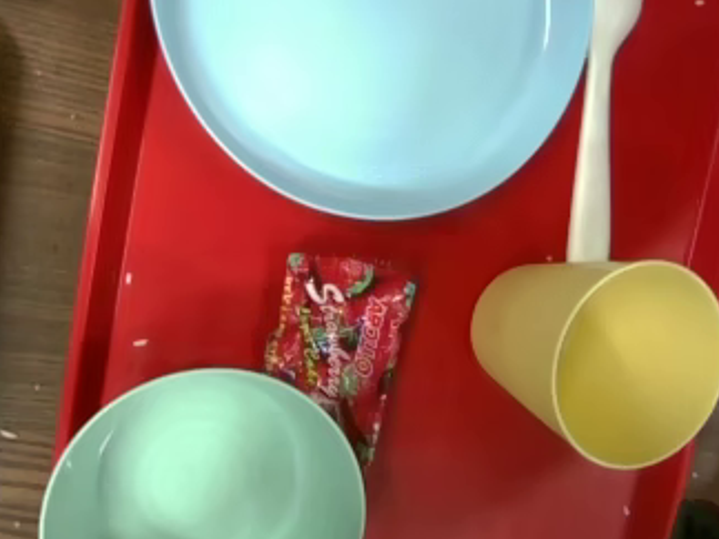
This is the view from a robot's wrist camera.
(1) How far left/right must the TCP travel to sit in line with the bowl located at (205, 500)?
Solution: 50 mm left, roughly.
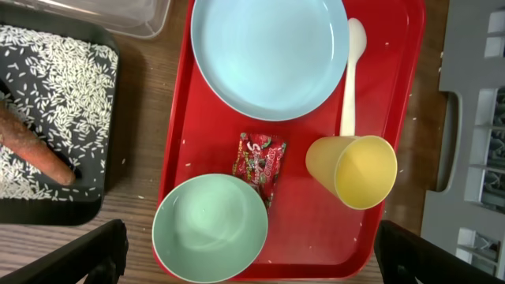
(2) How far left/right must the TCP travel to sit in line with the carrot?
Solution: 213 mm left, roughly.
